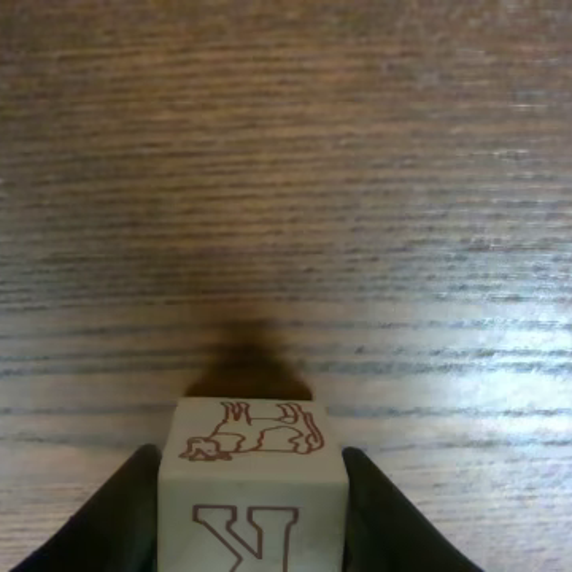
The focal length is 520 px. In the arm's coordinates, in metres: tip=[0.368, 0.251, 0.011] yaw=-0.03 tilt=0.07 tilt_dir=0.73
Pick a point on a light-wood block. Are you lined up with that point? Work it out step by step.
Light-wood block: pixel (253, 509)
Spot straight below the gripper: (247, 473)
Gap right in the picture ≈ 0.001 m
Gap up in the picture ≈ 0.007 m, ignoring height (the point only appears below the landing spot because of the viewpoint)
Picture right, in the arm's axes = (cos(yaw), sin(yaw)) = (cos(-0.03), sin(-0.03)) = (1.000, -0.030)
Picture up, in the arm's axes = (-sin(yaw), cos(yaw)) = (0.030, 1.000)
Move = gap right × picture right + gap up × picture up = 0.001 × (1.000, -0.030) + 0.007 × (0.030, 1.000) = (0.001, 0.007) m
Goal = tip + move = (0.368, 0.251) + (0.001, 0.007) = (0.369, 0.258) m
Distance to move = √(0.001² + 0.007²) = 0.007 m
Lined up (within 0.02 m)? 0.007 < 0.02, so yes
